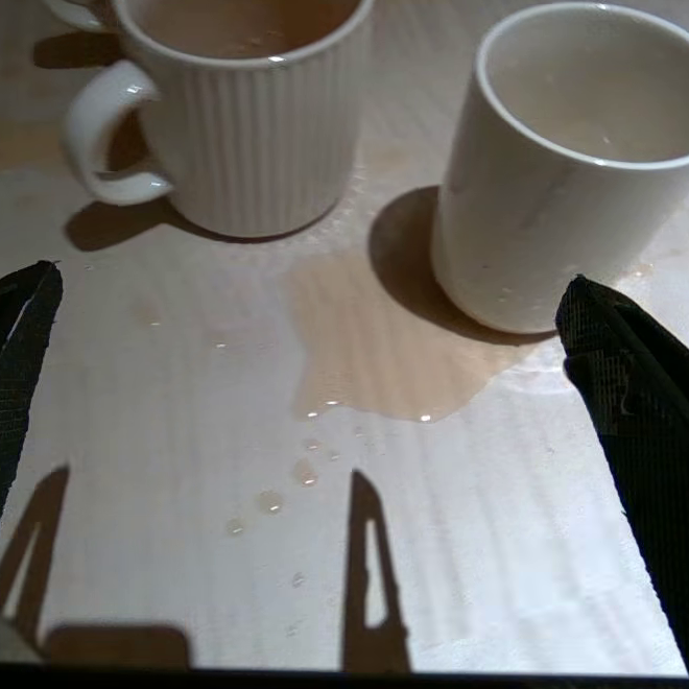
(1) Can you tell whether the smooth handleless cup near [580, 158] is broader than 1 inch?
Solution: Yes
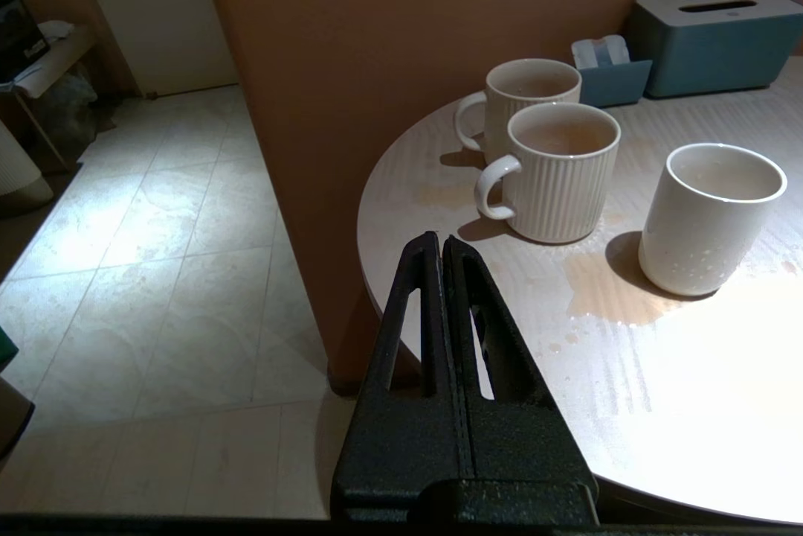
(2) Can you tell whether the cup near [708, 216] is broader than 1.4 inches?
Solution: Yes
